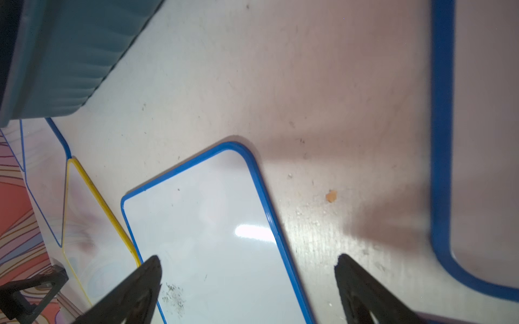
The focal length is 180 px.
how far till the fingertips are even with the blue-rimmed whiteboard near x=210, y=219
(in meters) About 0.067 m, forward only.
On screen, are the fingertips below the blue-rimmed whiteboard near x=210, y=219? Yes.
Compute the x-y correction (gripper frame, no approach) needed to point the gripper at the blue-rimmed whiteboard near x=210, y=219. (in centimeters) Go 3.9 cm left and 3.3 cm down.
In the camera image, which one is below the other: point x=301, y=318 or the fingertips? Point x=301, y=318 appears below the fingertips in the camera image.
